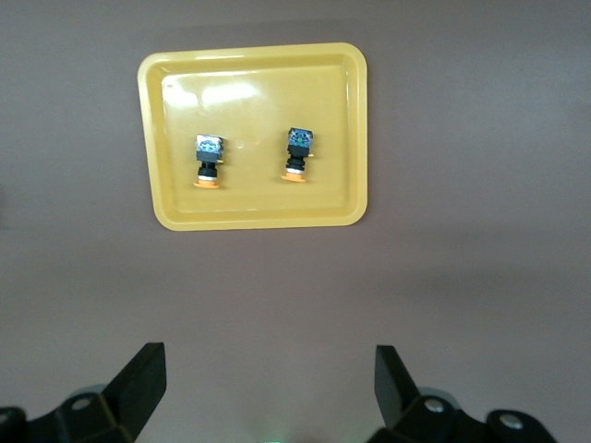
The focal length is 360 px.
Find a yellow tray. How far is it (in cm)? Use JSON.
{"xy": [243, 96], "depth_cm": 54.6}
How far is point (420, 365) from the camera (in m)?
0.627
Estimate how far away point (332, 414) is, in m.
0.658
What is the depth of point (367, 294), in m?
0.604
